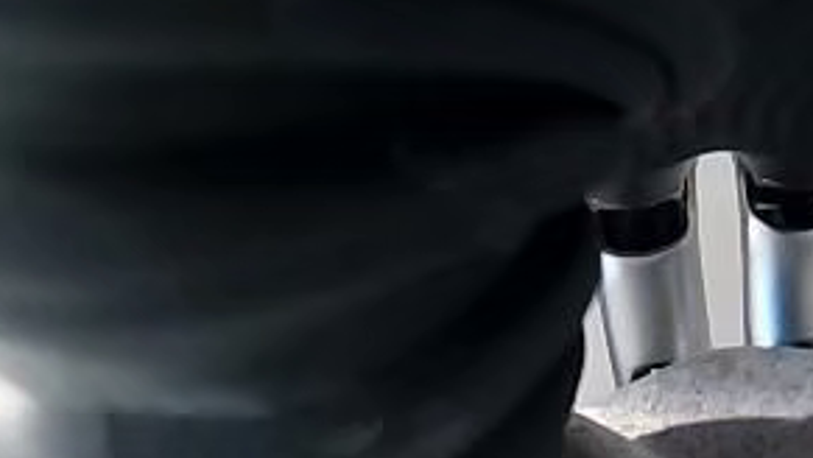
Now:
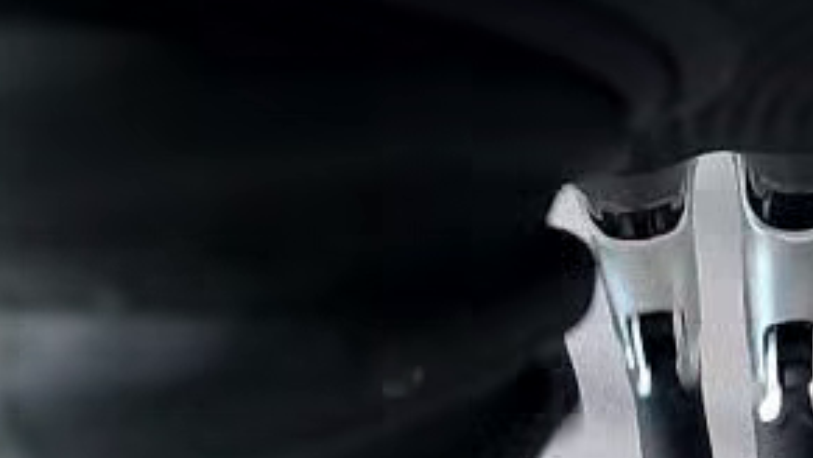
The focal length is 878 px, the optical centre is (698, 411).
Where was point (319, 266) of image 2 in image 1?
on the gripper
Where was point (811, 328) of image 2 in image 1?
on the gripper
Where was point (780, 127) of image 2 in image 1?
on the gripper
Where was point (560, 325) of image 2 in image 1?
on the gripper
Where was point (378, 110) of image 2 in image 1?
on the gripper
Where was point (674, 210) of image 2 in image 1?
on the gripper
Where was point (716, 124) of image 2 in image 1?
on the gripper
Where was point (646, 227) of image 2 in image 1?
on the gripper
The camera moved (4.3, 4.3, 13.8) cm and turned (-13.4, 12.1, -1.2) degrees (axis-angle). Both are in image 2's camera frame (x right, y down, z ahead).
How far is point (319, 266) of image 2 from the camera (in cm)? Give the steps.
In image 1: it moves with the camera, so can't triangulate
Depth by eye ≈ 5.4 cm
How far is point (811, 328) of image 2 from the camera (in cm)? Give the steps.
In image 1: it moves with the camera, so can't triangulate
Depth by eye ≈ 15.3 cm
